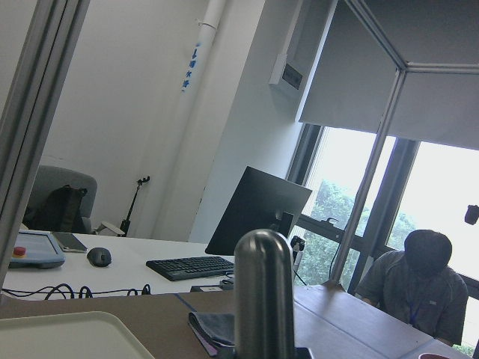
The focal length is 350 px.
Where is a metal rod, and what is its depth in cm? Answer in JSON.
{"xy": [349, 229], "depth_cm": 139.2}
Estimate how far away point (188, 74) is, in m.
2.671
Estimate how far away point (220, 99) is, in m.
2.557
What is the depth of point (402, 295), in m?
1.810
